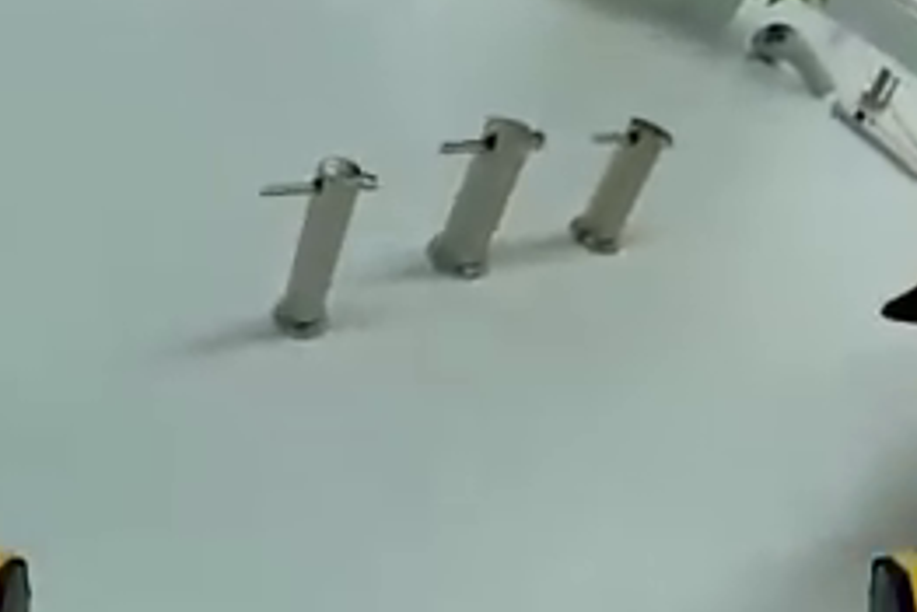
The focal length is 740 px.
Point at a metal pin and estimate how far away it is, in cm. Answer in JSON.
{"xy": [642, 141], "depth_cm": 32.5}
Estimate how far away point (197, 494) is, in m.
0.18
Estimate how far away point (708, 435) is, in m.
0.27
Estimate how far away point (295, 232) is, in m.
0.29
